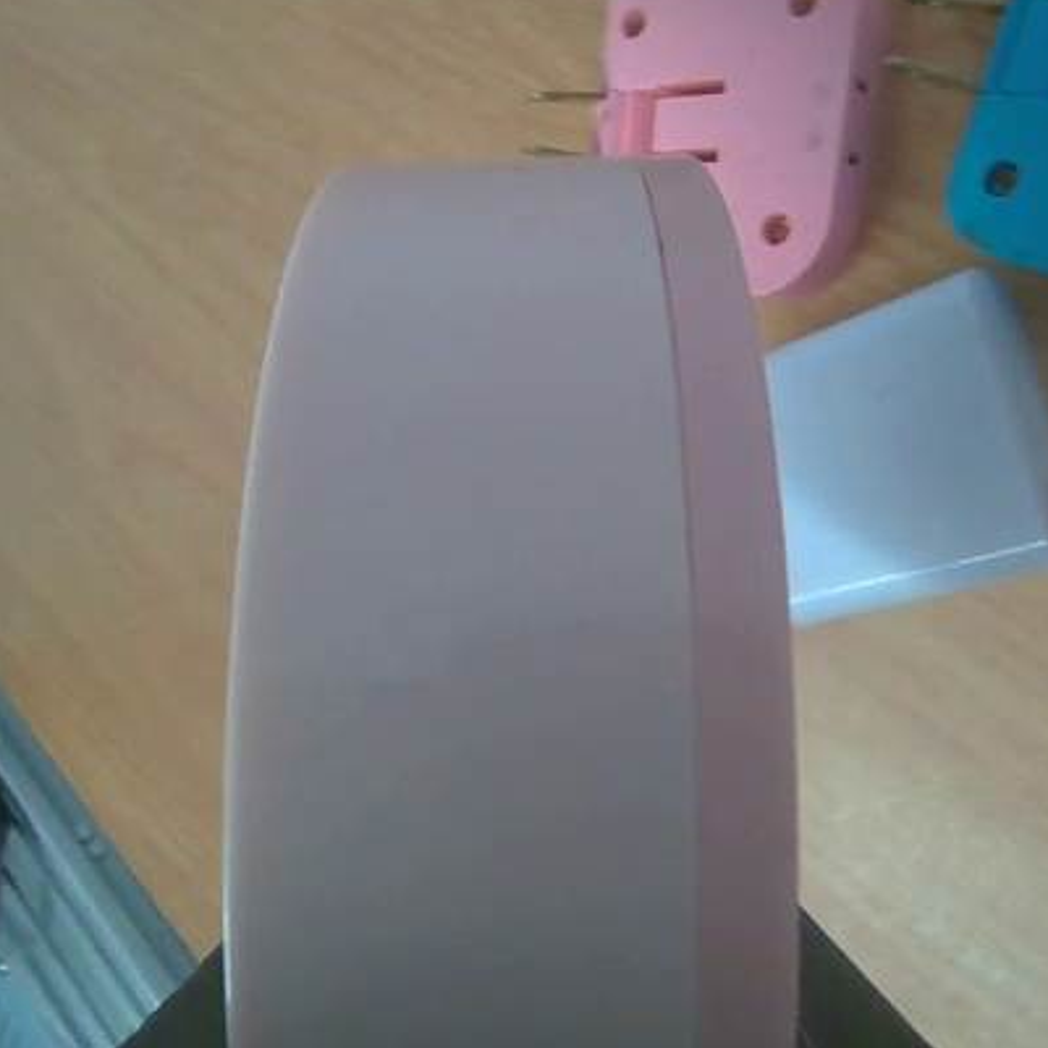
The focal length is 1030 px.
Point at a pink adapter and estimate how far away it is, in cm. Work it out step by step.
Position in the image: (740, 40)
Endpoints: (605, 91), (871, 123)
Size in the image = sqrt((871 - 605)**2 + (123 - 91)**2) = 268 px
Actual size ~ 5.4 cm
Distance = focal length * actual size / size in the image = 1030 * 5.4 / 268 = 20.8 cm
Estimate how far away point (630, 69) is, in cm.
20.5
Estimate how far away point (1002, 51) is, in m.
0.165
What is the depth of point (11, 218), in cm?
39.8
